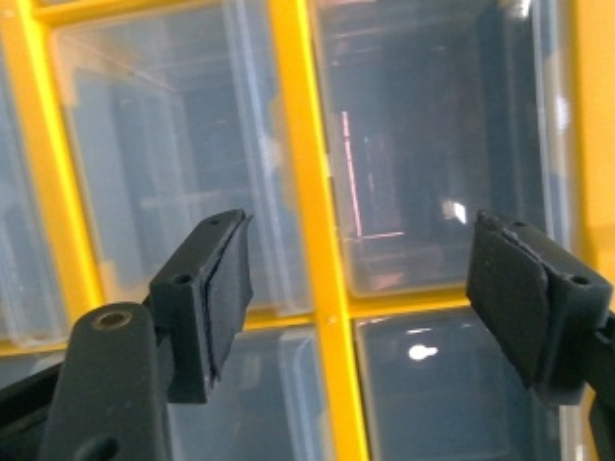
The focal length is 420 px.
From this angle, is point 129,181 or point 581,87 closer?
point 581,87

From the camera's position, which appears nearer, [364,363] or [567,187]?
[567,187]

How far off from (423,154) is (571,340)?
9.5 cm

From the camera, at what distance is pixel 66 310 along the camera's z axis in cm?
16.1

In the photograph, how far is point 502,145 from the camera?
0.150m

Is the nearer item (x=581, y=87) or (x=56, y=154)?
(x=581, y=87)

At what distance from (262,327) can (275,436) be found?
0.148 ft

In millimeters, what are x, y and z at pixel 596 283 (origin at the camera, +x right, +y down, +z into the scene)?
(50, 9, 70)

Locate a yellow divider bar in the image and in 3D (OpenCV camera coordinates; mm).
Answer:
[308, 193], at (1, -13, 146)

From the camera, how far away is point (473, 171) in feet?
0.503

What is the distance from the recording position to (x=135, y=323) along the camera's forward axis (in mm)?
68

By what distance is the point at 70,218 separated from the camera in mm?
157

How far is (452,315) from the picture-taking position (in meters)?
0.158

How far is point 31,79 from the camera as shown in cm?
14.7

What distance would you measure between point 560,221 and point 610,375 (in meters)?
0.086

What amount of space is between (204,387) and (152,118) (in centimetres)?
11.2

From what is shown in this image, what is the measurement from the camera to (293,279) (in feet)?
0.499

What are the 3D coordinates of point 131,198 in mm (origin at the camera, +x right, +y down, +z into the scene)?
(-66, -12, 161)
